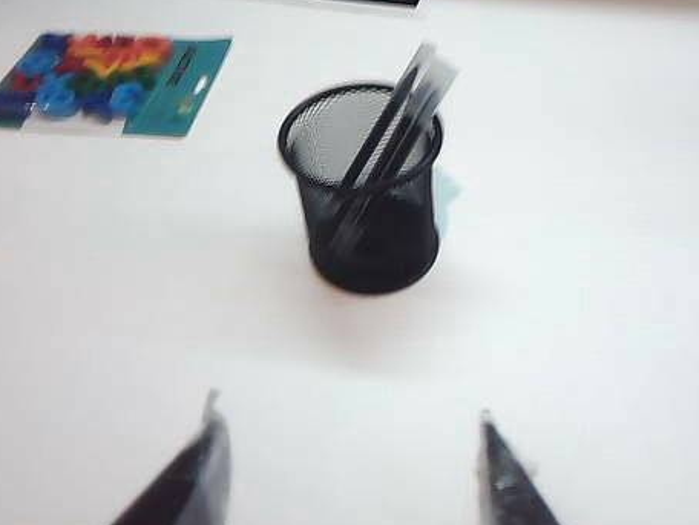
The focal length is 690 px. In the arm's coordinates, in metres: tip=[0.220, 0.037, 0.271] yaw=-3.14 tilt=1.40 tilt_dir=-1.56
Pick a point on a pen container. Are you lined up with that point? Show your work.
Pen container: pixel (365, 188)
Where the gripper would land, going straight down: below the image
Offset right in the image ≈ -0.026 m
Offset up in the image ≈ 0.206 m
Image right, in the arm's axes = (cos(yaw), sin(yaw)) = (cos(-3.14), sin(-3.14)) = (-1.000, -0.002)
Image up, in the arm's axes = (-sin(yaw), cos(yaw)) = (0.002, -1.000)
Move = offset right × image right + offset up × image up = -0.026 × (-1.000, -0.002) + 0.206 × (0.002, -1.000) = (0.026, -0.206) m
Target = tip + move = (0.220, 0.037) + (0.026, -0.206) = (0.246, -0.169) m
Distance to move = √(0.026² + (-0.206)²) = 0.208 m
Lined up (within 0.02 m)? 0.208 ≥ 0.02, so no
